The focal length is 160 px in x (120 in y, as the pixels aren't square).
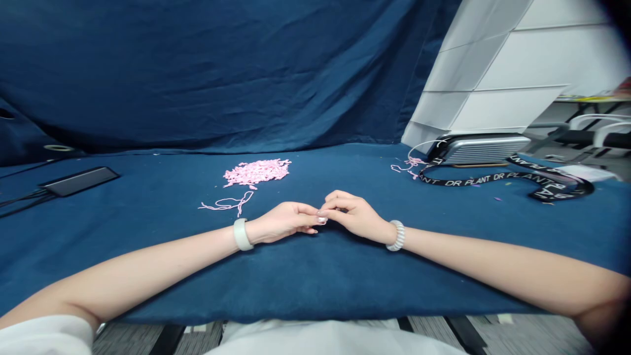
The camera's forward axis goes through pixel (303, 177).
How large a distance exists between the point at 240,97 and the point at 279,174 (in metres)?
0.40

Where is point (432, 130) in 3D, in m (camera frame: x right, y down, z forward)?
(0.441, -0.213, 0.530)

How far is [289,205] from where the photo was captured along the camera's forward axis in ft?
0.88

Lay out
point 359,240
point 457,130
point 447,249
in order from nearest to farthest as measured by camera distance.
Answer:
point 447,249, point 359,240, point 457,130

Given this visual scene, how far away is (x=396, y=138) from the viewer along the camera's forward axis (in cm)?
67.5

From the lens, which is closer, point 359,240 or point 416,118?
point 359,240

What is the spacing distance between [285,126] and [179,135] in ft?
1.52

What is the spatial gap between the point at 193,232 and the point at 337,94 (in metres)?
0.66

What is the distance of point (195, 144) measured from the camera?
698mm

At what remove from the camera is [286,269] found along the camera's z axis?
0.737 feet

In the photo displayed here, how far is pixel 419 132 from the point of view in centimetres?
60.0

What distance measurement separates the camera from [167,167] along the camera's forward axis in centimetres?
56.1

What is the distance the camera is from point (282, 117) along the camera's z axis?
61.4 centimetres

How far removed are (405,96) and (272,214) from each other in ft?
2.27

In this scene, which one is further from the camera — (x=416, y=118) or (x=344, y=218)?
(x=416, y=118)

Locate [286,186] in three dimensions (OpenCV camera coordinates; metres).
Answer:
(-0.044, 0.035, 0.420)

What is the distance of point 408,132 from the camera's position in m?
0.65

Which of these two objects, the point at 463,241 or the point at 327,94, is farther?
the point at 327,94

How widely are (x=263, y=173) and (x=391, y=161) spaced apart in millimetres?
441

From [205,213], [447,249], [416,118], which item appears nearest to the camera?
[447,249]

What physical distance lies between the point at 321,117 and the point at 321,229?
1.721 feet

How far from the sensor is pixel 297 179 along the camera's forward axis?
1.477 feet

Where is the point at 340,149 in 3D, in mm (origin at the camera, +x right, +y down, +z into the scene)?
(164, -161, 679)
